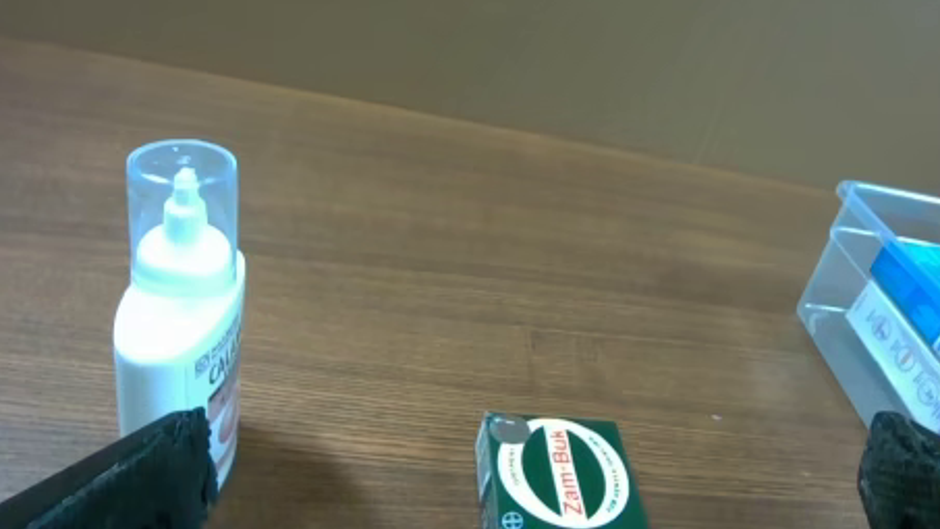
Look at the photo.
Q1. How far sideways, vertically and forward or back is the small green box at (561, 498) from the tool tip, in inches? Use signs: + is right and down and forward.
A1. 0.3, 5.7, 4.5

